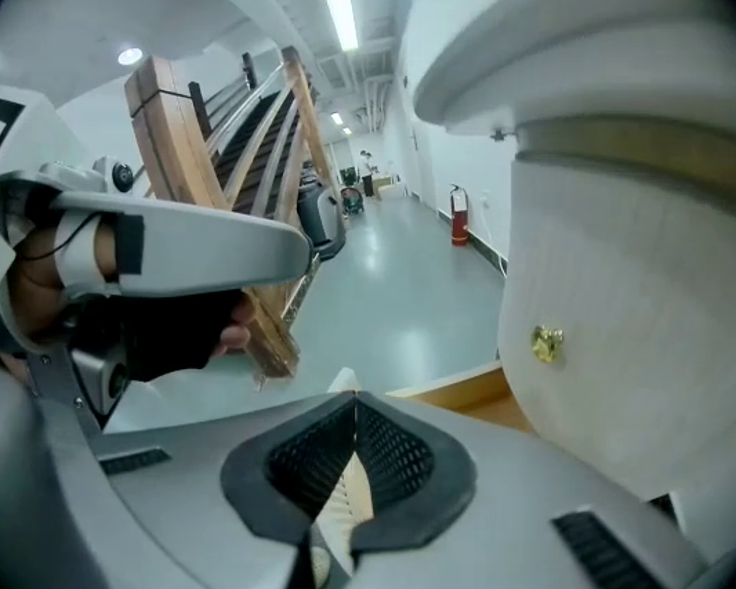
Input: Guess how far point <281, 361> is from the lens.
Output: around 86.5 centimeters
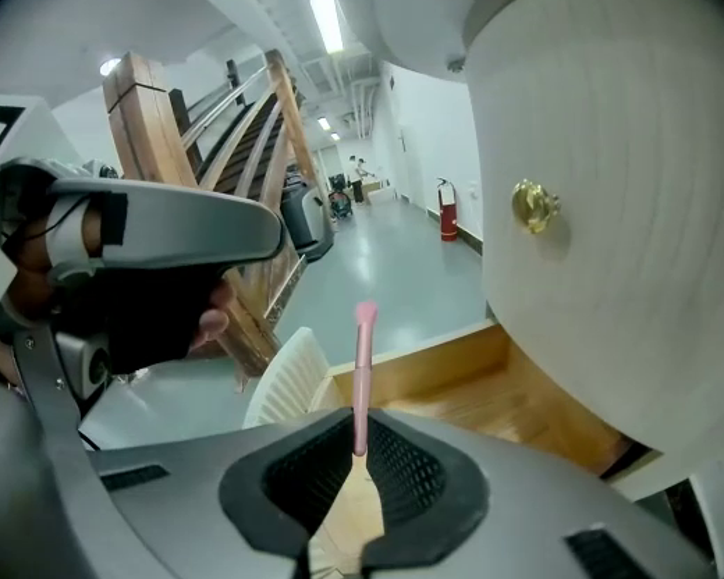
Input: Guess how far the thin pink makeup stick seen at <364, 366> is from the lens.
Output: around 11.6 centimeters
